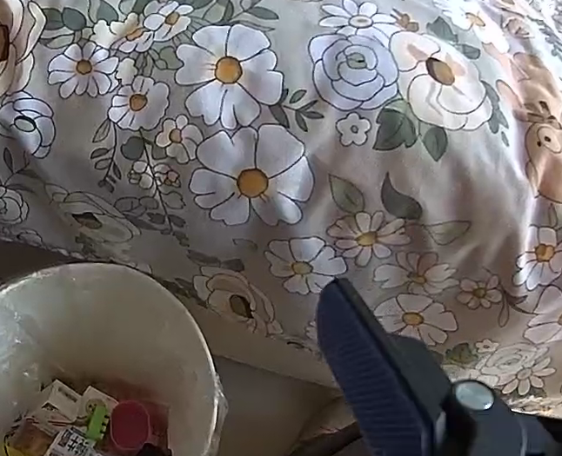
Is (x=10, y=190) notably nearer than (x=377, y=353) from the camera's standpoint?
No

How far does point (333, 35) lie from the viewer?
366 millimetres

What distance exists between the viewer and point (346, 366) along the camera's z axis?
108 mm

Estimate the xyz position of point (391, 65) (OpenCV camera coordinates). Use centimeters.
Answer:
(8.2, -10.9, 35.9)

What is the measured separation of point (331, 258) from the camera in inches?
15.55

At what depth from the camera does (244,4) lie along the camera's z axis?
1.199 ft

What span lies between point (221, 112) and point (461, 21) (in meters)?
0.240

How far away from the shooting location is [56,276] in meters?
0.486

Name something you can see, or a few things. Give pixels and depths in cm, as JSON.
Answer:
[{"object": "cream waste bin", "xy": [50, 320], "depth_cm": 53.6}]

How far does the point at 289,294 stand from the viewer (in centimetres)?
43.1

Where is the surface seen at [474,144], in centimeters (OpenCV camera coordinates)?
(13.7, -5.2, 35.1)

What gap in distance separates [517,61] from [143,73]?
322 millimetres

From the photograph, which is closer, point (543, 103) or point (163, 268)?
point (543, 103)

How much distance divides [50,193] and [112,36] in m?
0.140

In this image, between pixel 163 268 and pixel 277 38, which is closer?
pixel 277 38

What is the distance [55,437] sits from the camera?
1.966ft

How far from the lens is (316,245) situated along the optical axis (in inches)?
15.12

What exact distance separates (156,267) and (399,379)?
0.422 meters
